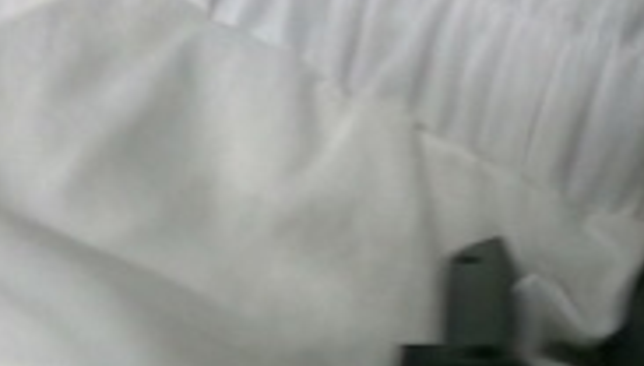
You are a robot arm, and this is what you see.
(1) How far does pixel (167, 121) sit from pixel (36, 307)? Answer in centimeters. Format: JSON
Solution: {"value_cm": 3.6}
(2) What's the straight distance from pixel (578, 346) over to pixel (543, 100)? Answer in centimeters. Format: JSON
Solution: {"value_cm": 3.9}
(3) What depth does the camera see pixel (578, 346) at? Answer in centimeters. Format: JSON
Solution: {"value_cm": 8.4}
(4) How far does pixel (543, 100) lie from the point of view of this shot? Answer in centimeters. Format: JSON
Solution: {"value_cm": 10.8}
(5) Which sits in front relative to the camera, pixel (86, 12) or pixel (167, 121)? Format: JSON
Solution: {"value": "pixel (167, 121)"}
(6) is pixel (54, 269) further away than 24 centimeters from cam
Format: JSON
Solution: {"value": false}
